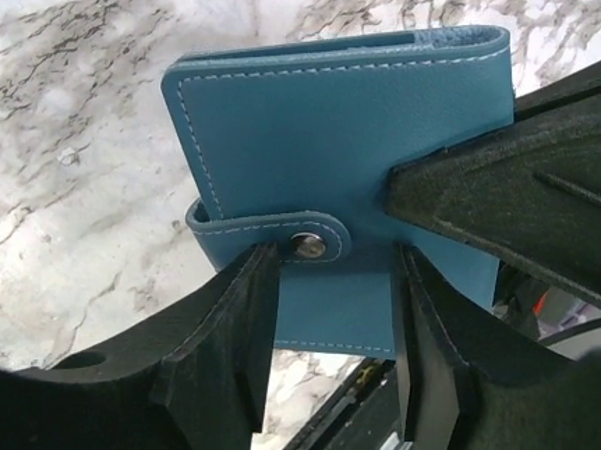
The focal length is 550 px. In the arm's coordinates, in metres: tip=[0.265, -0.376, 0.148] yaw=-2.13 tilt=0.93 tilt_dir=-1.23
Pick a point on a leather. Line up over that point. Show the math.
Leather: pixel (293, 131)
Where the gripper would land: (333, 256)
Gap right in the image ≈ -0.014 m
Gap up in the image ≈ 0.036 m
Image right, in the arm's axes = (cos(yaw), sin(yaw)) = (cos(-2.13), sin(-2.13)) = (-0.531, -0.848)
Image up, in the arm's axes = (-sin(yaw), cos(yaw)) = (0.848, -0.531)
Move = gap right × image right + gap up × image up = -0.014 × (-0.531, -0.848) + 0.036 × (0.848, -0.531) = (0.038, -0.007) m
New position = tip + move = (0.265, -0.376) + (0.038, -0.007) = (0.303, -0.383) m
Length of the move = √(0.038² + (-0.007)²) = 0.039 m
Lined up already (within 0.02 m)? 0.039 ≥ 0.02, so no
